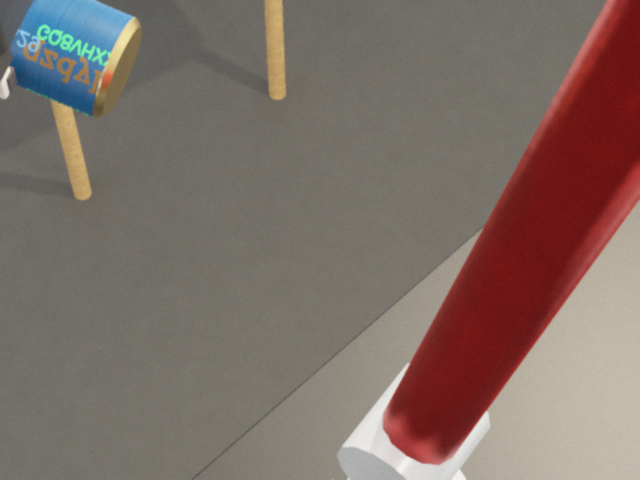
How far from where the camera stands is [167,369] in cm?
211.4

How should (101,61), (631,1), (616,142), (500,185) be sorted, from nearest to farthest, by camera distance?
(631,1) → (616,142) → (101,61) → (500,185)

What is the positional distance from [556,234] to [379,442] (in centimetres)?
30.7

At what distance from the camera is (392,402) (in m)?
0.875

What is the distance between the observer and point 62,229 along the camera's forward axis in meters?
2.261

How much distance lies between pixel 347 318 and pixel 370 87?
0.469 meters

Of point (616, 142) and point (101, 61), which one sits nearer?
point (616, 142)

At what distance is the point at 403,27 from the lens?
2.508m

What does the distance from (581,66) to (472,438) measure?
417mm

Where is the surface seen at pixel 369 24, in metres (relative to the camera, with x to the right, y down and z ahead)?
(0.088, -0.385, 2.512)

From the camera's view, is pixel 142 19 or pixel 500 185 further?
pixel 142 19

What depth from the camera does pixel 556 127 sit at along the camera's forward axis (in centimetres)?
57.8

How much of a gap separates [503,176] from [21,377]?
0.839 m

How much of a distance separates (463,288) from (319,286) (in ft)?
4.874

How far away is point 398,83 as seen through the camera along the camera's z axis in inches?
95.80

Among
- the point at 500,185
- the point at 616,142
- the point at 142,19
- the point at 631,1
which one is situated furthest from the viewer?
the point at 142,19

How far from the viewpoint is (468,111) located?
2.397 metres

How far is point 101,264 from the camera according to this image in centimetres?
222.2

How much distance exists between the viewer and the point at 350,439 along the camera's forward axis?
2.982 ft

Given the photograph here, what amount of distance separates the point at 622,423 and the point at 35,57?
1.747ft

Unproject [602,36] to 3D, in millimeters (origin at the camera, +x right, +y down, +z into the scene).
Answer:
(106, -76, 526)

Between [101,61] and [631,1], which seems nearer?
[631,1]

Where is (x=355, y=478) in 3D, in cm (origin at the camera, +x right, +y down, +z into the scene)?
(2.4, 15.8, 93.3)
